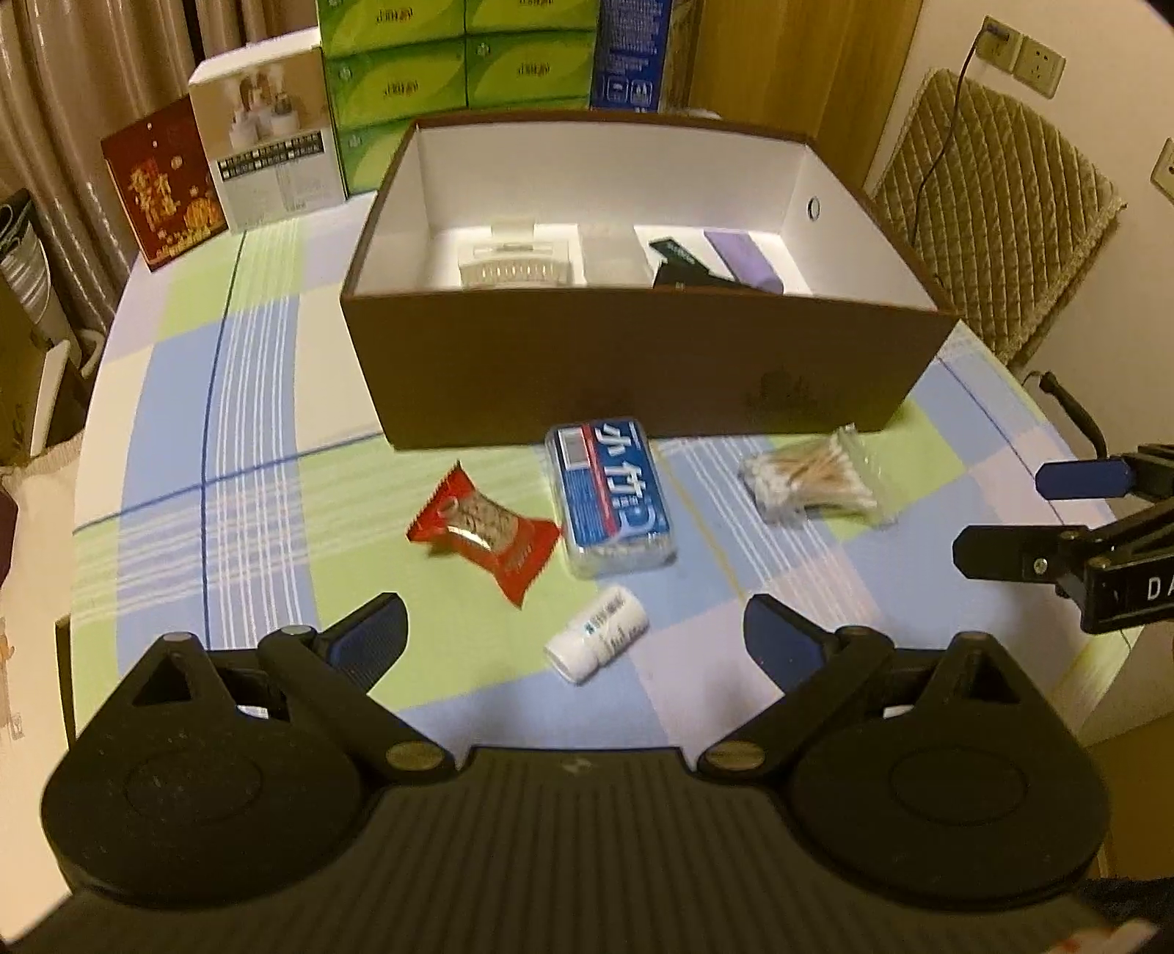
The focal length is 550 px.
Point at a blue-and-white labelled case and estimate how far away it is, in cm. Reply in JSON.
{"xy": [613, 500], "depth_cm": 28.0}
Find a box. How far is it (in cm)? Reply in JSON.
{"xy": [632, 368], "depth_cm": 28.0}
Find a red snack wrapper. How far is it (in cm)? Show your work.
Pixel: (485, 533)
Edge pixels: (429, 499), (543, 569)
Size in the image = sqrt((543 - 429)^2 + (569 - 499)^2) = 134 px
True size: about 7.0 cm
Distance = focal length * true size / size in the image = 550 * 7.0 / 134 = 28.7 cm
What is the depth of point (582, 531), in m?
0.269
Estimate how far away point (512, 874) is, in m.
0.043
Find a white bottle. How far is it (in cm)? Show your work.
Pixel: (599, 643)
Edge pixels: (557, 671), (638, 600)
Size in the image = sqrt((638 - 557)^2 + (671 - 600)^2) = 108 px
True size: about 5.0 cm
Distance = focal length * true size / size in the image = 550 * 5.0 / 108 = 25.5 cm
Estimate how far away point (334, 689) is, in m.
0.073
